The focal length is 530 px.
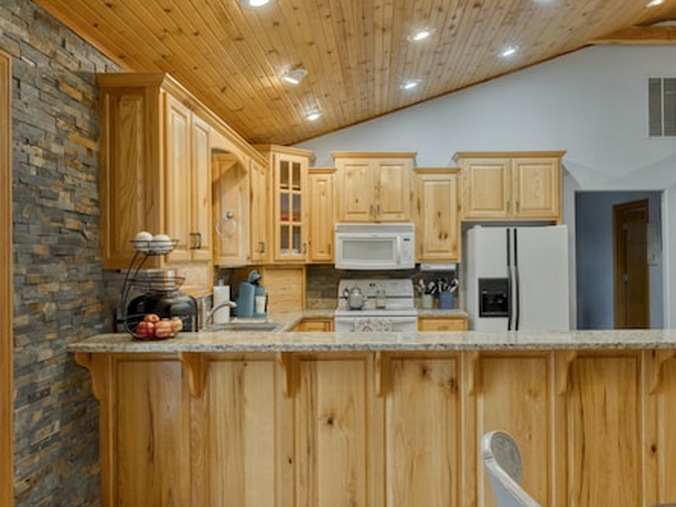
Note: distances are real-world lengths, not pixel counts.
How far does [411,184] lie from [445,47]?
1340 millimetres

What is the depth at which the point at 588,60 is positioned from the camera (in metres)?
5.39

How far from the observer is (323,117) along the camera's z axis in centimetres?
494

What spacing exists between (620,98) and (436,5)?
3256 mm

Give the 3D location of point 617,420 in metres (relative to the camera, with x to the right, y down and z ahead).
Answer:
(1.28, 0.77, 2.32)

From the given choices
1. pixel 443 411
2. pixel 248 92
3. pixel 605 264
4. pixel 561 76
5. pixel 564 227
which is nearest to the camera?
pixel 443 411

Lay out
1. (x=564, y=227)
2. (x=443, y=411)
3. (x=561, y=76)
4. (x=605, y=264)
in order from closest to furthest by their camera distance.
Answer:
(x=443, y=411), (x=564, y=227), (x=561, y=76), (x=605, y=264)

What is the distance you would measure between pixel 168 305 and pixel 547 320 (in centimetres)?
330

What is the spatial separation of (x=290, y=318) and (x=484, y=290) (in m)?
1.71

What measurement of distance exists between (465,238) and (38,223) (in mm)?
3860

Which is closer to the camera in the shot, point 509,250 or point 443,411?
point 443,411

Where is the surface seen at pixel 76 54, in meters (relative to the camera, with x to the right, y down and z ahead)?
(-1.13, -0.87, 2.47)

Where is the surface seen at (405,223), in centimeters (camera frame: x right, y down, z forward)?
(64, -28, 495)

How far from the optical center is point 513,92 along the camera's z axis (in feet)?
17.7

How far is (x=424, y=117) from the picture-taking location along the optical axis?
5433 mm

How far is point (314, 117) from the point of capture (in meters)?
4.85

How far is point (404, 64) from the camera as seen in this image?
409 centimetres

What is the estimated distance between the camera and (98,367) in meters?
2.49

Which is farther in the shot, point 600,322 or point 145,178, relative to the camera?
point 600,322

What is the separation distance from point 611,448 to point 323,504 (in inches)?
53.0

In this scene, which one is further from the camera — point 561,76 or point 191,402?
point 561,76

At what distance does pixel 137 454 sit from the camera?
2.56 meters

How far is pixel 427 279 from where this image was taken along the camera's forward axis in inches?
211
